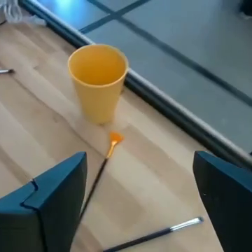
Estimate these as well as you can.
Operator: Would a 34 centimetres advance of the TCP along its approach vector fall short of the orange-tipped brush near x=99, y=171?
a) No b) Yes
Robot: a)
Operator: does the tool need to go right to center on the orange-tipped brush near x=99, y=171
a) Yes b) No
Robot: b)
